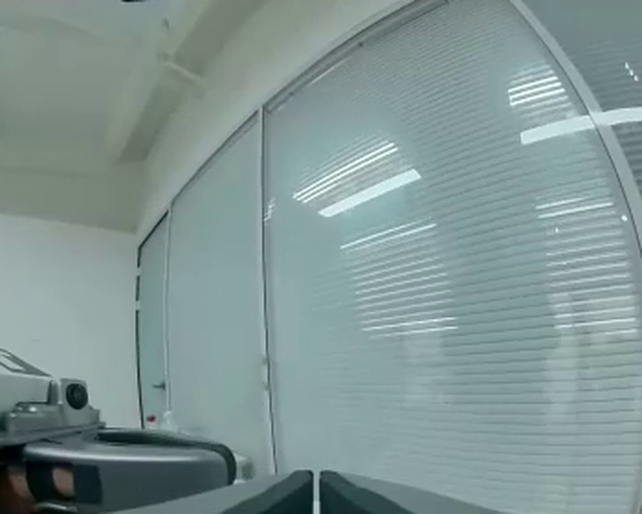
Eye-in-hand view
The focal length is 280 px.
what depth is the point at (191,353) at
1.353 m.
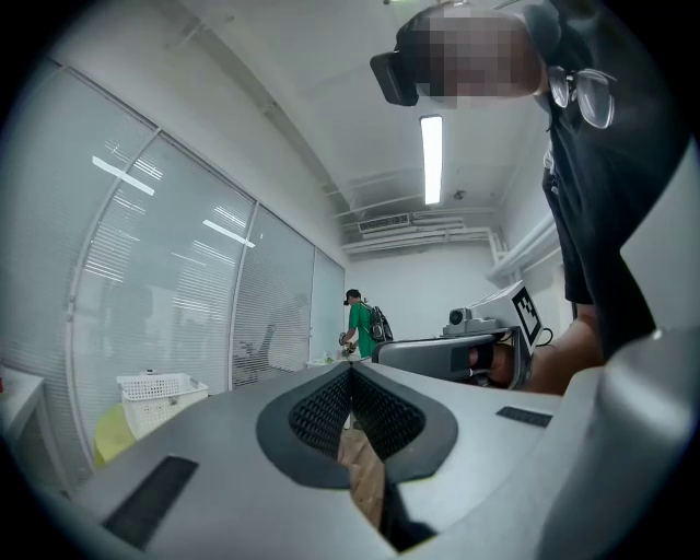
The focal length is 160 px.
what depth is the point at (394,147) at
1.819 m.
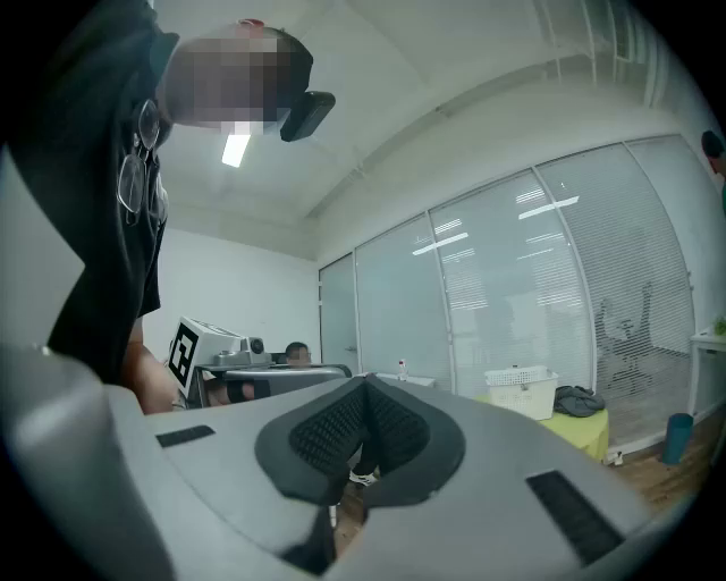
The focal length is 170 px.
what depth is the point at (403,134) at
1.758 m.
